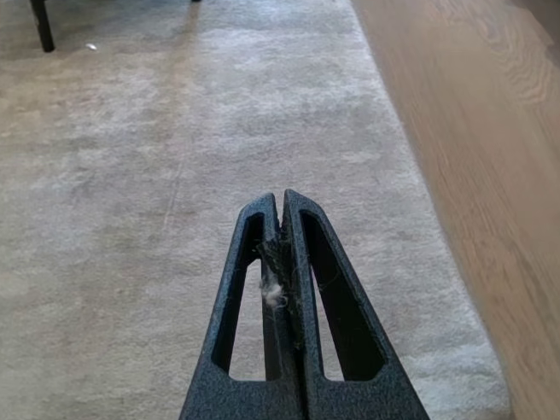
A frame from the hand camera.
how much deeper in the frame is point column 126, row 78 than point column 133, row 257 Roughly 0.310 m.
how much deeper in the frame is point column 23, row 89 than point column 162, row 186 Roughly 0.176 m.
how much deeper in the frame is point column 554, row 51 than point column 332, row 119 Roughly 0.184 m.
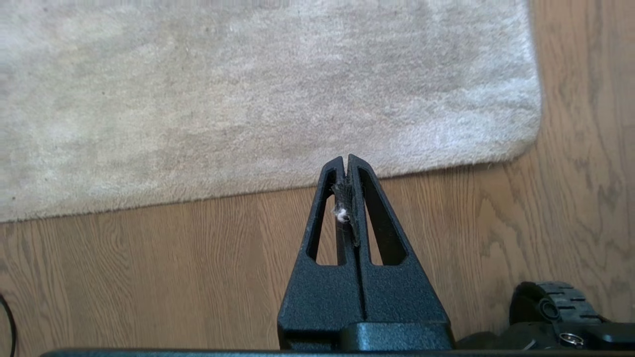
how much deeper in the frame is point column 153, row 177 than point column 556, row 322 Roughly 0.183 m.
